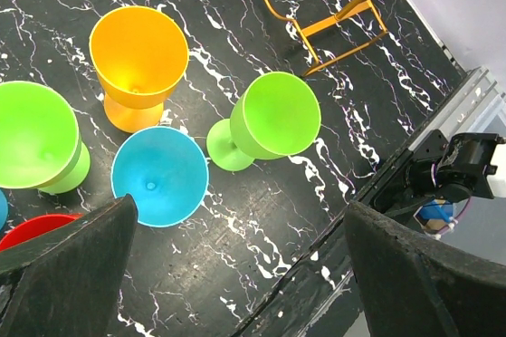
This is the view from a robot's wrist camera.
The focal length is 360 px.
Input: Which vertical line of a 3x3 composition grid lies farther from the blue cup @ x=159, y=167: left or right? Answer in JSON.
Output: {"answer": "right"}
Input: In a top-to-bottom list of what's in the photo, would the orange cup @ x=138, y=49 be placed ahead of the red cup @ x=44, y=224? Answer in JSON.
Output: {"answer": "yes"}
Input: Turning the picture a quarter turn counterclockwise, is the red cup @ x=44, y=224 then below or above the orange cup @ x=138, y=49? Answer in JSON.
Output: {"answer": "below"}
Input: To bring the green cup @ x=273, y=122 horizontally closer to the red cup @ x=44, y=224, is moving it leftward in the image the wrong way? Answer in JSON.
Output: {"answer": "no"}
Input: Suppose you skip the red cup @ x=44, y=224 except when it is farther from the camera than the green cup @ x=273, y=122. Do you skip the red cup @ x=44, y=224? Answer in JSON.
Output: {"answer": "yes"}
